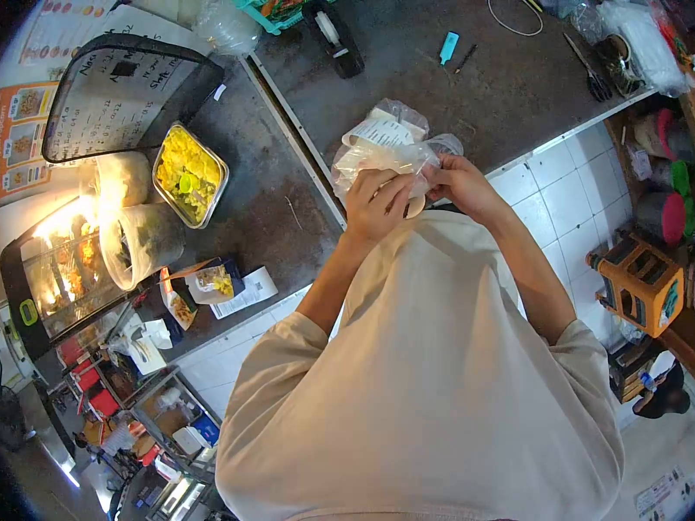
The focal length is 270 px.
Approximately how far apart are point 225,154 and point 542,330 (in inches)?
30.48

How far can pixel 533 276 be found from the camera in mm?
301

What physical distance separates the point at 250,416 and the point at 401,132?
457 millimetres

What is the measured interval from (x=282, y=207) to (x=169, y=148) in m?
0.40

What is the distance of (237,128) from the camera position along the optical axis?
0.58m

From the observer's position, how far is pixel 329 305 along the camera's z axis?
1.361ft

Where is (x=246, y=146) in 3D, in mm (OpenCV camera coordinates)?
(-252, -281, 587)

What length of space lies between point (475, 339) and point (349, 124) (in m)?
0.51

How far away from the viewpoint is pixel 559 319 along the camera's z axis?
284 mm

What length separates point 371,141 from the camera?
14.92 inches

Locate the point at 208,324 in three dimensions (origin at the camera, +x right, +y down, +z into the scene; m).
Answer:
(-0.476, 0.219, 0.811)

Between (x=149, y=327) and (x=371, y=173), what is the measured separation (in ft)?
3.65

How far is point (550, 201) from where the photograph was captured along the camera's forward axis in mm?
1113

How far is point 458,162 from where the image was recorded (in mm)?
312

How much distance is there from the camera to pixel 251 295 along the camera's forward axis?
2.338 ft

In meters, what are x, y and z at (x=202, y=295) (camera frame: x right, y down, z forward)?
(-0.439, 0.107, 0.721)

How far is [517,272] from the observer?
31.8cm
